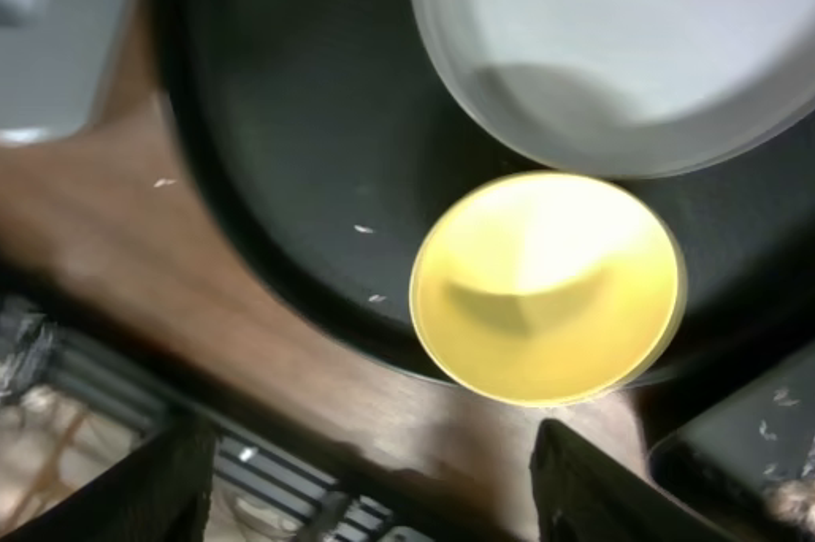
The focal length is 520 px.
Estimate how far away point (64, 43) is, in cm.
22.7
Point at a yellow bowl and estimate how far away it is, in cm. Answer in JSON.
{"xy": [547, 295], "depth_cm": 28.2}
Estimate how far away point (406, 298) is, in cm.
30.0
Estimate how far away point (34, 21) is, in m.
0.205
